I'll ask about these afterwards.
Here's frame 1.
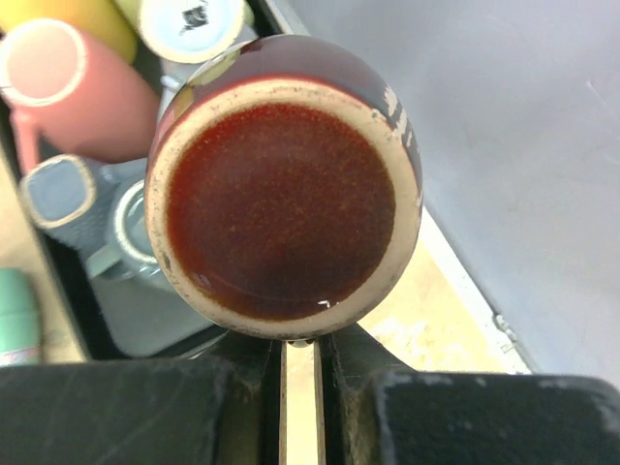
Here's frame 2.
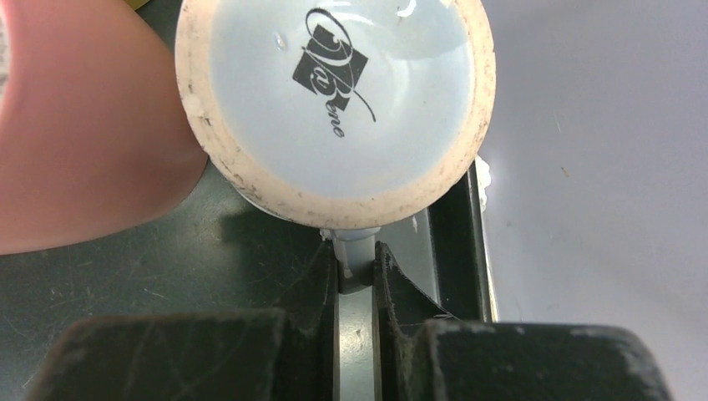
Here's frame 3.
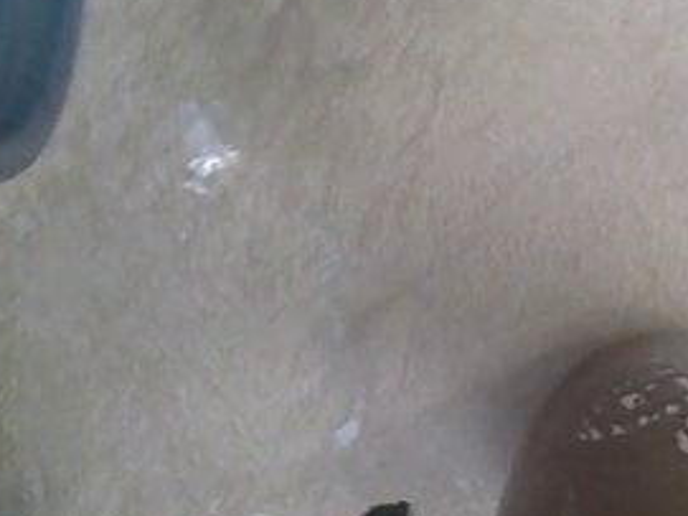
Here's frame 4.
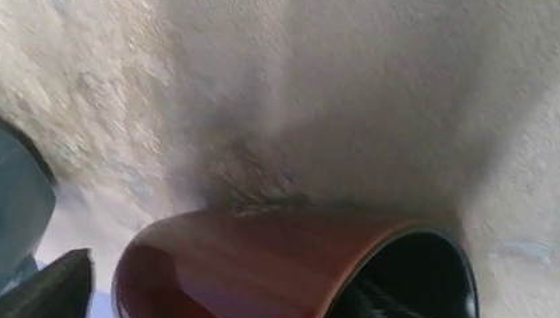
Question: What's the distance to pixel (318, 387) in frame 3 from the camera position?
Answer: 0.181 m

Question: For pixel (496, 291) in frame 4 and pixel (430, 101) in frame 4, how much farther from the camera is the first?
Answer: 0.040 m

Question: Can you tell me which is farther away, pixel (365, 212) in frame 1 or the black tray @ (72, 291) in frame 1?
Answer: the black tray @ (72, 291) in frame 1

